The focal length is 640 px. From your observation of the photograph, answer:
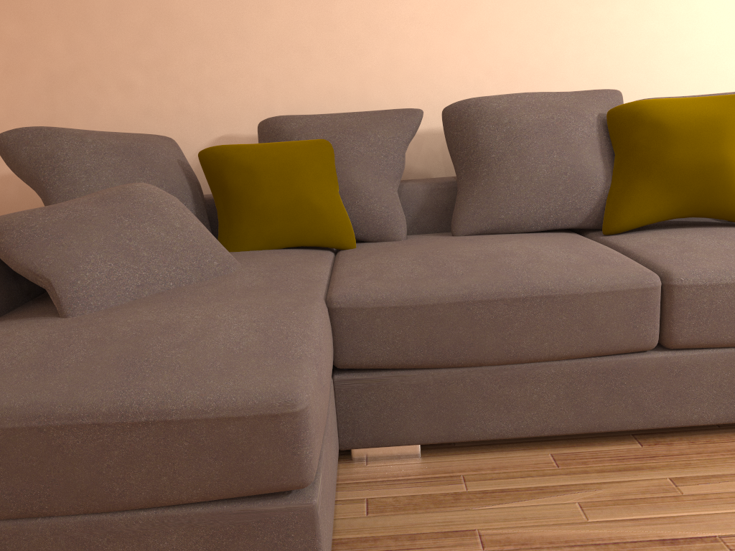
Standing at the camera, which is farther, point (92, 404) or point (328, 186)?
point (328, 186)

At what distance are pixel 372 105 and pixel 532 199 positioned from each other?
1.04m

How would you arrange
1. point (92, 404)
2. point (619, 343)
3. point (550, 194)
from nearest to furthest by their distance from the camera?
1. point (92, 404)
2. point (619, 343)
3. point (550, 194)

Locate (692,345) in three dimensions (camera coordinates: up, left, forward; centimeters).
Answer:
(-21, -97, 191)

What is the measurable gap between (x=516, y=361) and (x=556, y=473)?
344 mm

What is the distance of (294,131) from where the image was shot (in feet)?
9.14

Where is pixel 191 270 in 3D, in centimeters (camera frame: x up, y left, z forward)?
(2, 55, 199)

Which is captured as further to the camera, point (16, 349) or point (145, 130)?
point (145, 130)

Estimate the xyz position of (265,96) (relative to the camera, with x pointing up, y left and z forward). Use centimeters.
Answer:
(88, 50, 312)

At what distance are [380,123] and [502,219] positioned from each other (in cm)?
69

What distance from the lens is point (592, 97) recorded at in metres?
2.68

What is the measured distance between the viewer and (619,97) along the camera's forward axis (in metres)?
2.72

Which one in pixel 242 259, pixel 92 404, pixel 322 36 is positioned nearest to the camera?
pixel 92 404

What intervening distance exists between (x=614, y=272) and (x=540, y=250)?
11.7 inches

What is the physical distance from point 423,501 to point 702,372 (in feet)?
3.06

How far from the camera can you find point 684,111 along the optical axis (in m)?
2.37

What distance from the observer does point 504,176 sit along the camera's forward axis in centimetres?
254

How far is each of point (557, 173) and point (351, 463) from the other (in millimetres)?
1364

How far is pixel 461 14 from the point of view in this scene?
304 cm

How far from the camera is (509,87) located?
3.12 metres

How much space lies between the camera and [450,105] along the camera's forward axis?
2.74m

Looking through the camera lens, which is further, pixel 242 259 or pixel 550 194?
pixel 550 194

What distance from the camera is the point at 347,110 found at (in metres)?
3.14
